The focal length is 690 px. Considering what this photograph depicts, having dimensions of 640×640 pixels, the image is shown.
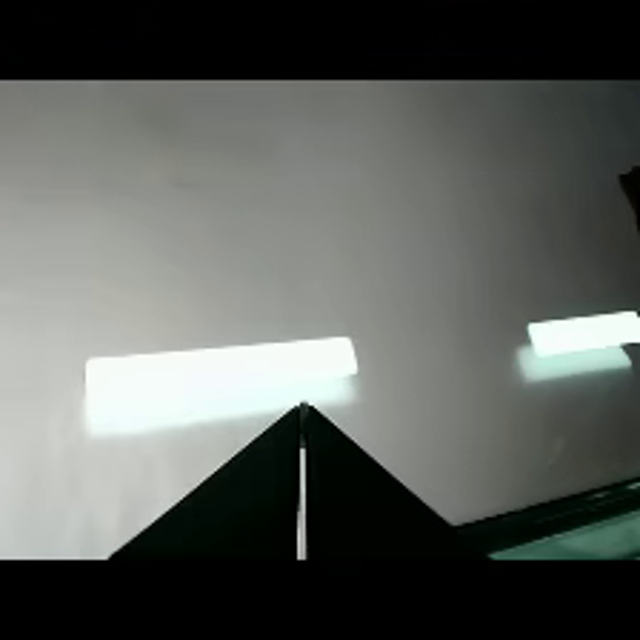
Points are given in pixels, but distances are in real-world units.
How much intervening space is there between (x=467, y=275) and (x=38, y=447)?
1.402 ft

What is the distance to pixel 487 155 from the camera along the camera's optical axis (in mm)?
751

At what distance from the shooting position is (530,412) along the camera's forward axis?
0.66m

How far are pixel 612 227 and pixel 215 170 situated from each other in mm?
472

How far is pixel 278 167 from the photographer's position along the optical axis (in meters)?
0.64

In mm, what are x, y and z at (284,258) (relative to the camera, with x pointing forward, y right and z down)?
(611, -12, -65)

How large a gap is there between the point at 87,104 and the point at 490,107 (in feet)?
1.46

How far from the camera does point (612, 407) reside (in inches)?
27.73

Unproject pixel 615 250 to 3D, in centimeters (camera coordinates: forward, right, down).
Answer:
(78.1, 36.1, -9.3)

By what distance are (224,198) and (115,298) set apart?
138 mm

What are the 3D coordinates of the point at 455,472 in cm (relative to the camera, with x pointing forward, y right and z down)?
(61.0, 14.0, 12.6)

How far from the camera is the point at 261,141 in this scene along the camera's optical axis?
643 millimetres

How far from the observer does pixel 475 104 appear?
30.32 inches

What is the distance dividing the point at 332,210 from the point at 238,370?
189 mm

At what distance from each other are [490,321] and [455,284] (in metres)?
0.05

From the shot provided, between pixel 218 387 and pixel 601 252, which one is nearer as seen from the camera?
pixel 218 387

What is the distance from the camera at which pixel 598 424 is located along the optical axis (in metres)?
0.69

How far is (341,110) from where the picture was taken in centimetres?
69.3

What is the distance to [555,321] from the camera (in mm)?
711

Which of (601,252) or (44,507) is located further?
(601,252)
